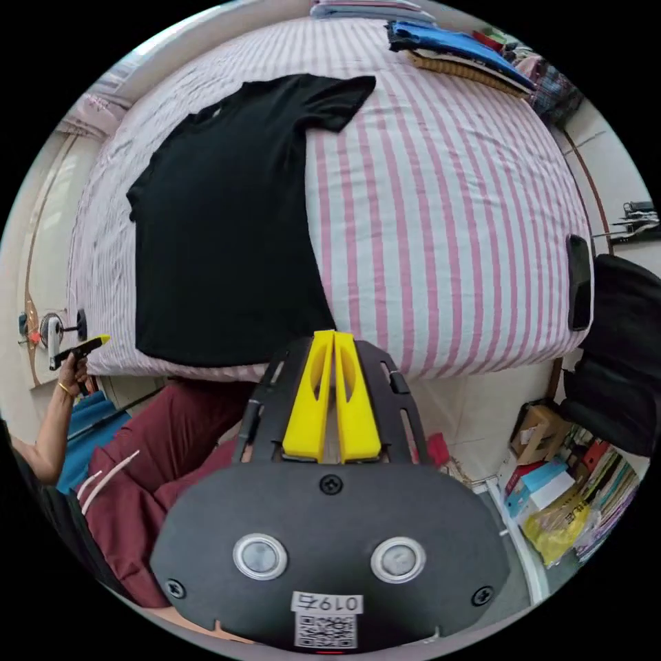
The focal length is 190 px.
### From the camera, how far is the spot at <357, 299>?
269 mm.

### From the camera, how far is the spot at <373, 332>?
271 mm.

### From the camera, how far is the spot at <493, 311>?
236 mm.

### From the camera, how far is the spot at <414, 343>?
266 mm.

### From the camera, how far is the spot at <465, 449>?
988 mm.

